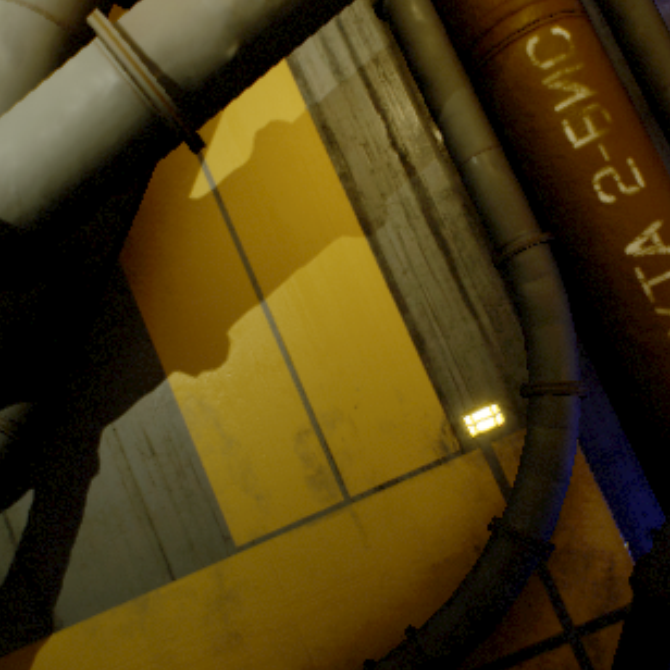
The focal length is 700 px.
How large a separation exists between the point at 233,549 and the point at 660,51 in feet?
11.6

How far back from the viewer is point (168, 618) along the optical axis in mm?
3666

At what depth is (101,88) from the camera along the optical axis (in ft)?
9.12

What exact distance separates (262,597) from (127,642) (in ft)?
2.55

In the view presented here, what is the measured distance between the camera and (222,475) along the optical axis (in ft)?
12.3

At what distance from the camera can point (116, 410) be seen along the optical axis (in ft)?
12.7

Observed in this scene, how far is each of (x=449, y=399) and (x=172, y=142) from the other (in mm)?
1835

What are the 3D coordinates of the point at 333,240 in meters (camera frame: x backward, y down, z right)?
(-3.84, -0.50, 0.00)

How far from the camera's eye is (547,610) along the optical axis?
3.44m

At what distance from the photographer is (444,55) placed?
3.64 metres

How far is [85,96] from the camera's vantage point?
9.12 feet

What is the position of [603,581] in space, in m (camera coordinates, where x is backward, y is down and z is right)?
(-3.42, 1.26, 1.37)

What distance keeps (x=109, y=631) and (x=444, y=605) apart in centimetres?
182

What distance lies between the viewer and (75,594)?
12.3 ft

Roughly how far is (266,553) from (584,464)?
173cm

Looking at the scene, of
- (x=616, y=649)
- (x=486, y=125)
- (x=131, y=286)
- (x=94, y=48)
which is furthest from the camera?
(x=131, y=286)

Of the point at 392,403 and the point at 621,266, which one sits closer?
the point at 621,266

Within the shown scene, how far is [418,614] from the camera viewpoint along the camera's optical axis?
11.5 ft

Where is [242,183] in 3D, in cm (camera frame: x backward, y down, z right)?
(-395, -82, -51)

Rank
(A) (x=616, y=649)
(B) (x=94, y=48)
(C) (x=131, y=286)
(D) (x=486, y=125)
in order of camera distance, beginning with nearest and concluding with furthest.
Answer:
(B) (x=94, y=48)
(A) (x=616, y=649)
(D) (x=486, y=125)
(C) (x=131, y=286)

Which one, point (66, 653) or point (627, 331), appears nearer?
point (627, 331)

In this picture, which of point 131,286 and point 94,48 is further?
point 131,286

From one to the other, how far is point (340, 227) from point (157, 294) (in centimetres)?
108
